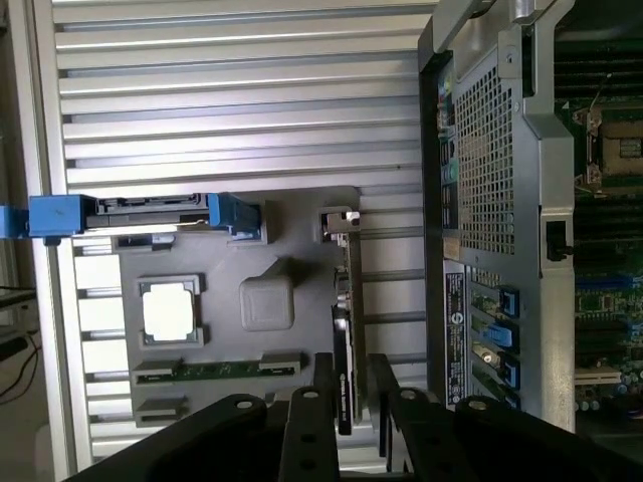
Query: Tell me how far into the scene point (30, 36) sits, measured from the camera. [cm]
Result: Maybe 35 centimeters.
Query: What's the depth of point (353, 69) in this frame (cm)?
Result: About 35 centimeters from the camera.
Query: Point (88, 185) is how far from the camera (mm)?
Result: Approximately 359 millimeters.
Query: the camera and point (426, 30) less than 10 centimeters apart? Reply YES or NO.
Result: NO
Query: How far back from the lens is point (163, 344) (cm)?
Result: 34 centimeters or so.
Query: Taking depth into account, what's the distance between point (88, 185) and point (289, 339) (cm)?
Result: I get 23 centimeters.
